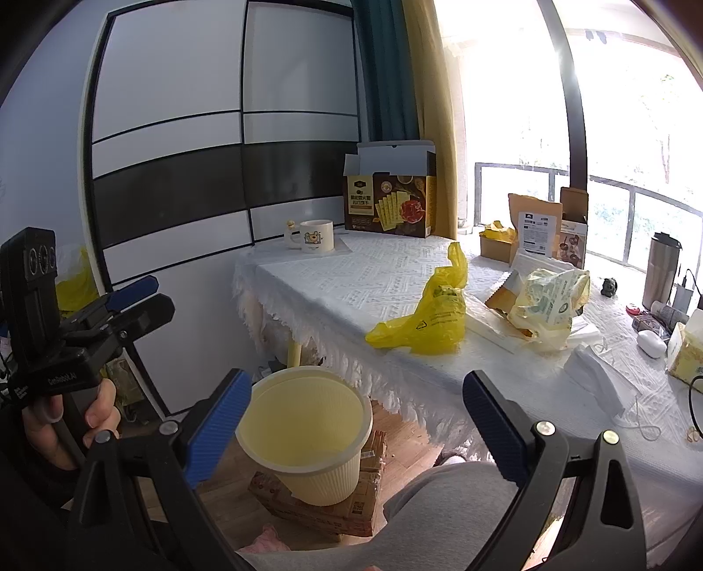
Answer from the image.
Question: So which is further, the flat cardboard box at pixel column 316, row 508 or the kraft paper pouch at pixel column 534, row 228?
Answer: The farther one is the kraft paper pouch.

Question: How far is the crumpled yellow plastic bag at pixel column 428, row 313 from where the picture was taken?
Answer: Depth: 0.319 m.

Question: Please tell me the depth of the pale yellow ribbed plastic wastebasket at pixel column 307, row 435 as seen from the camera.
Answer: I'd estimate 0.486 m.

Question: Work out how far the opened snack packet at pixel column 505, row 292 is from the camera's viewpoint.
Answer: It's 0.349 m away.

